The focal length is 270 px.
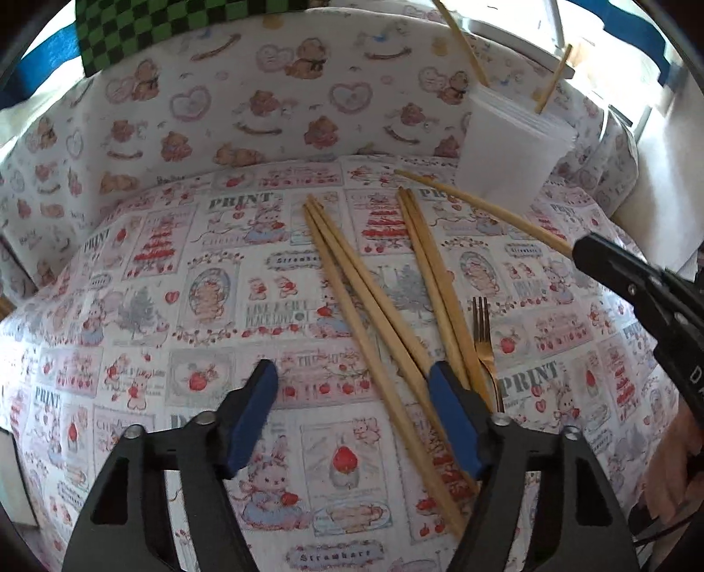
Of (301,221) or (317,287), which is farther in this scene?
(301,221)

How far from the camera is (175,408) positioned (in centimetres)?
10.8

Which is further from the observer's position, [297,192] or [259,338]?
[297,192]

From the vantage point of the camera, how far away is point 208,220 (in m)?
0.18

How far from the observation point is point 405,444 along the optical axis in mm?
109

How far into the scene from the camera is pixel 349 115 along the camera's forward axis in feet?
0.64

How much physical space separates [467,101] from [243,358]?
277mm

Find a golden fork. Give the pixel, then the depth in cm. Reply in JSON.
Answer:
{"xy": [482, 326], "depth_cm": 14.3}

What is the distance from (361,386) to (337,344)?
0.081ft

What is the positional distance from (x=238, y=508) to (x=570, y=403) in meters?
0.20

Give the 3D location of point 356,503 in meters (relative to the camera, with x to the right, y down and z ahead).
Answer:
(0.003, 0.093, 0.093)

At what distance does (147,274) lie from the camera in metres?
0.15

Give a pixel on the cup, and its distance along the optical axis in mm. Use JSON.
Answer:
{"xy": [506, 150], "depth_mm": 152}

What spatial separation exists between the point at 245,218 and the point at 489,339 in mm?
181

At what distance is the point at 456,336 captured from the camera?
0.446 ft

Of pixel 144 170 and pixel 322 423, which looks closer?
pixel 322 423

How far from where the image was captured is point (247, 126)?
0.18 metres

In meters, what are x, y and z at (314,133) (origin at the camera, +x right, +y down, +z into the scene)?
(-0.031, -0.140, 0.205)

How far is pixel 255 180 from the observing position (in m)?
0.20
